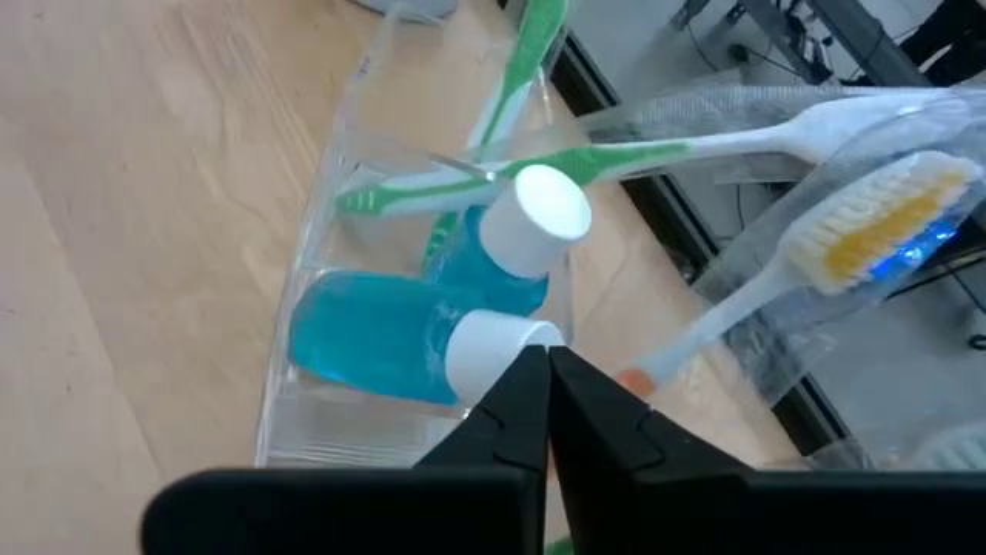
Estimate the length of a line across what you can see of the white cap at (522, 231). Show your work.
Real size ≈ 2.8 cm
Edges: (494, 260), (573, 182)
Size in pixels = √((573 − 494)² + (260 − 182)²) = 111 px
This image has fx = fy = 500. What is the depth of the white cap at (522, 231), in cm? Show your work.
Depth = focal length × real size / size in pixels = 500 × 2.8 / 111 = 12.6 cm
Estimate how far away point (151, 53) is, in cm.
19.5
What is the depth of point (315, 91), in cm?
22.2
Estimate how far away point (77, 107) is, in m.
0.175
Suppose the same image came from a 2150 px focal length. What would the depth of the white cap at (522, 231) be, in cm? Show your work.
Depth = focal length × real size / size in pixels = 2150 × 2.8 / 111 = 54.2 cm
